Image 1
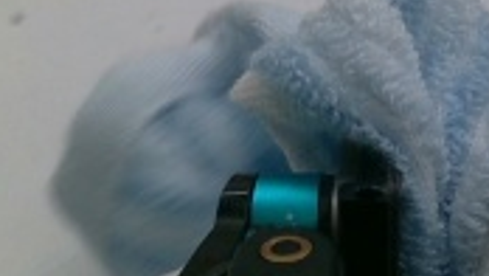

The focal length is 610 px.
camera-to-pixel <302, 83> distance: 100 millimetres
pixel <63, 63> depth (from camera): 262 millimetres
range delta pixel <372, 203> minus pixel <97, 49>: -186 millimetres
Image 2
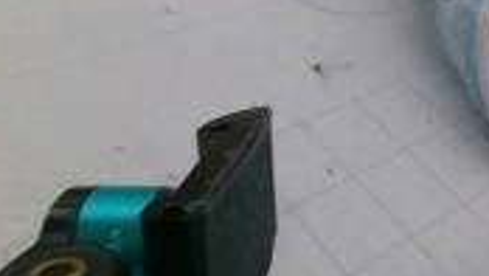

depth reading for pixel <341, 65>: 197 millimetres
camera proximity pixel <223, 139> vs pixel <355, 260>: Pixel <223, 139>
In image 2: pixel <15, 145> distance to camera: 171 millimetres
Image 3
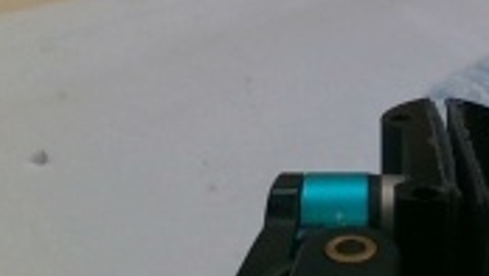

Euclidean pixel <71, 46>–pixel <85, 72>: 19 millimetres
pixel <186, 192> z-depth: 216 millimetres
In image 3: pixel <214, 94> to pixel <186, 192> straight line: 54 millimetres
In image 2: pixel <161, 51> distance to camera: 200 millimetres
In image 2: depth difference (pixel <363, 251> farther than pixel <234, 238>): 63 millimetres
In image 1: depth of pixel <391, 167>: 90 millimetres
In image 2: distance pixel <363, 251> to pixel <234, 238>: 71 millimetres
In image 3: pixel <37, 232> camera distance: 204 millimetres
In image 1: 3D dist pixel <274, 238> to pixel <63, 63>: 205 millimetres
